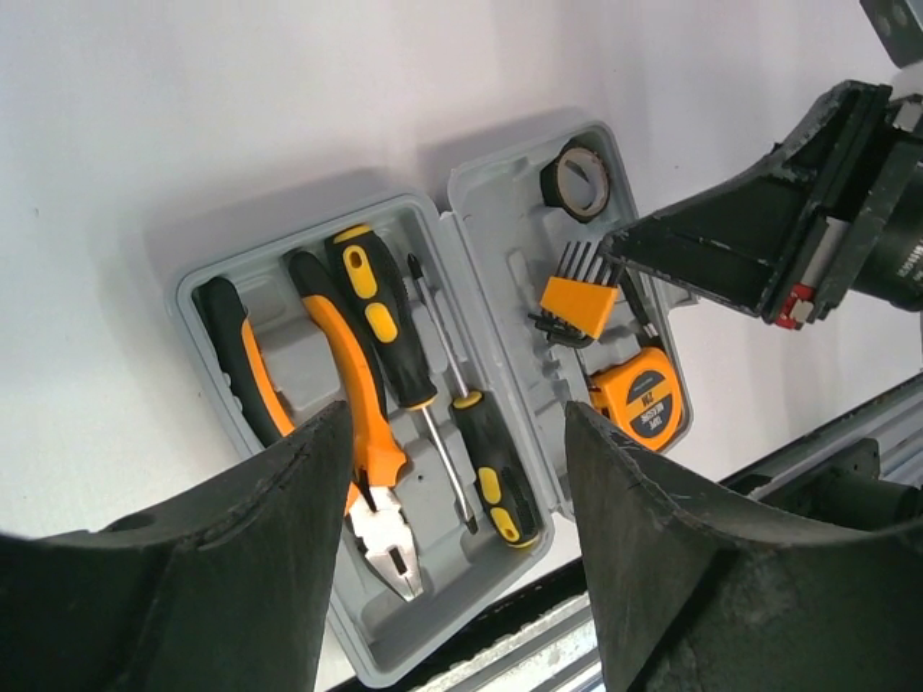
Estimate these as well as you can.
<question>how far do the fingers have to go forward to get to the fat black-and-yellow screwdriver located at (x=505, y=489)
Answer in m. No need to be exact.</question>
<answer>0.04 meters</answer>
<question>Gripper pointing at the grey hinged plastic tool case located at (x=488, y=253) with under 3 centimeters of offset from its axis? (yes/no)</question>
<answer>no</answer>
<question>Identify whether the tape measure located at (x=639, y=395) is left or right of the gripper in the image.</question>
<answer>right</answer>
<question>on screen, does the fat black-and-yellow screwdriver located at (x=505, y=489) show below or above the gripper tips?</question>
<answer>below</answer>
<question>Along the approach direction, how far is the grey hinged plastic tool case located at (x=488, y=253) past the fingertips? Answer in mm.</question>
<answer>145 millimeters</answer>
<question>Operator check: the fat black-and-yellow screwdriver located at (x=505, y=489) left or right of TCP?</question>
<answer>right</answer>
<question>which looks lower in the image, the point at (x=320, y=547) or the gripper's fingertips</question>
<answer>the point at (x=320, y=547)</answer>
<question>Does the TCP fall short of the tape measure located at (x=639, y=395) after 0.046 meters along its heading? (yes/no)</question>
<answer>yes</answer>
